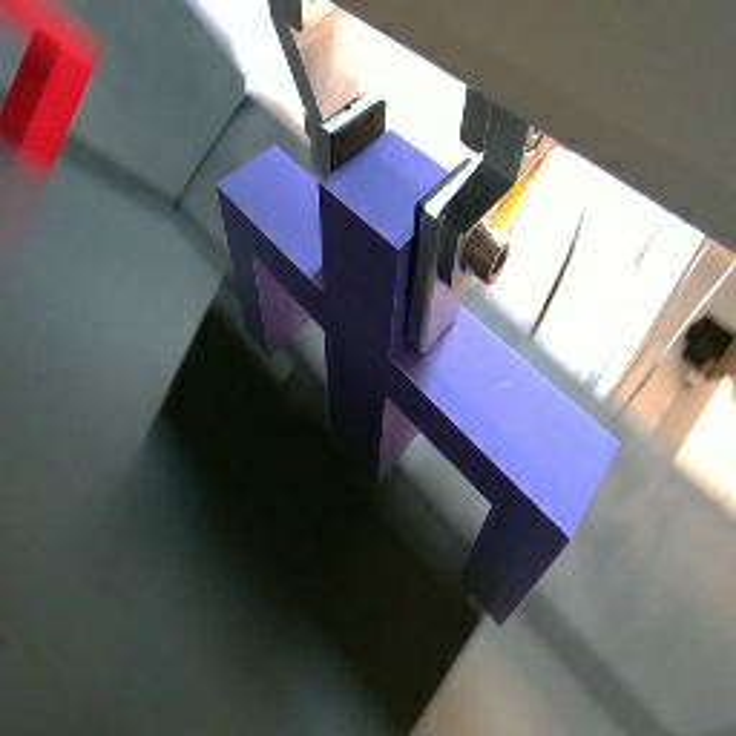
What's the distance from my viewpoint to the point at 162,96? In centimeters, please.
approx. 46.2 cm
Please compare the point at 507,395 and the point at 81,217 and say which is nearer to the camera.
the point at 507,395
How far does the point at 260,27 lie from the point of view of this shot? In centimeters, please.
approx. 64.9 cm
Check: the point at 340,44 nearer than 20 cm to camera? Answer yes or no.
yes
